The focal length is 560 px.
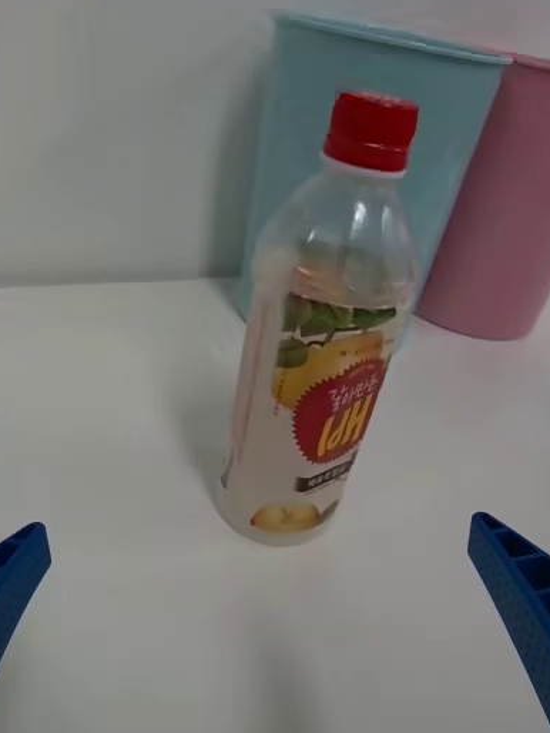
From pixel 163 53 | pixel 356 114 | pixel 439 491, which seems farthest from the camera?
pixel 163 53

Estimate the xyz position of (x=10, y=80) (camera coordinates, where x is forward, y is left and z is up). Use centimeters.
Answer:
(38.9, 18.5, 20.0)

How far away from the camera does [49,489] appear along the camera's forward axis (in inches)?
11.43

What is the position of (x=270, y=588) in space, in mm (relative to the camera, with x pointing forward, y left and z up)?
(259, 2, -104)

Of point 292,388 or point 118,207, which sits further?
point 118,207

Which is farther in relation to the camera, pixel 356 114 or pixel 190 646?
pixel 190 646

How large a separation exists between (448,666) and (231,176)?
40.4 centimetres

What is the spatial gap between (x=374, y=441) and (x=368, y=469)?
0.098ft

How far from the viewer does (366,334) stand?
0.725 ft

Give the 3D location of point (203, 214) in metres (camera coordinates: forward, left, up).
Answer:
(0.500, 0.064, 0.135)

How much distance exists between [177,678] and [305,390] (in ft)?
0.410

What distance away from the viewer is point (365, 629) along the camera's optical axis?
0.815 feet

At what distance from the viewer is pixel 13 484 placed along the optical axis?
0.950 feet

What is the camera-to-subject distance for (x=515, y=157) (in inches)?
17.22

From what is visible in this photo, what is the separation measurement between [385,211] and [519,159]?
291 mm

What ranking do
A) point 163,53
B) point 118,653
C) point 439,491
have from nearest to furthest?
1. point 118,653
2. point 439,491
3. point 163,53

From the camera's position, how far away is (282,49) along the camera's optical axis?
36.0 cm

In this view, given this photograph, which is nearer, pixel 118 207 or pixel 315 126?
pixel 315 126

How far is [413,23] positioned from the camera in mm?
479

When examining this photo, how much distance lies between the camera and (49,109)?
1.337 ft

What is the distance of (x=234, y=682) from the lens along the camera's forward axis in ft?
0.717

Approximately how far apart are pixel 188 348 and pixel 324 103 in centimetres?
19.4

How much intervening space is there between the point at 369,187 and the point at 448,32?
1.276ft
